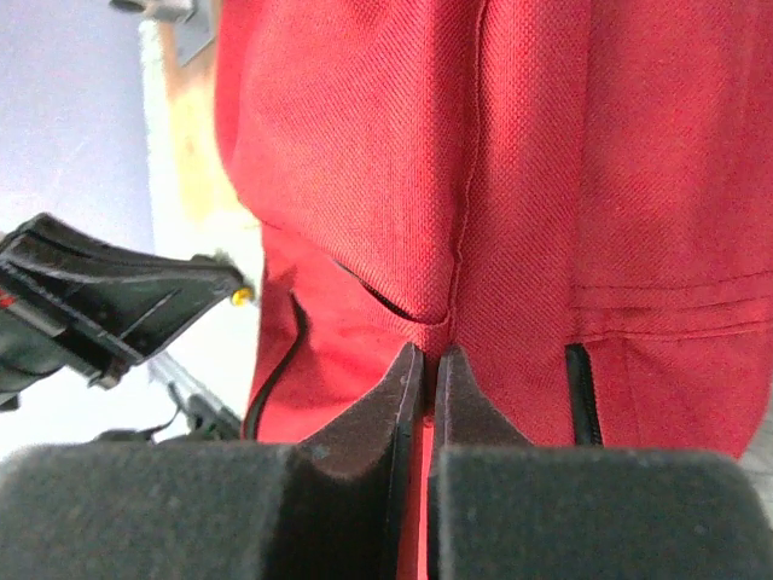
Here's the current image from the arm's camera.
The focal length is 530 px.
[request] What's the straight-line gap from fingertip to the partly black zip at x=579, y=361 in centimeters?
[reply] 4.3 cm
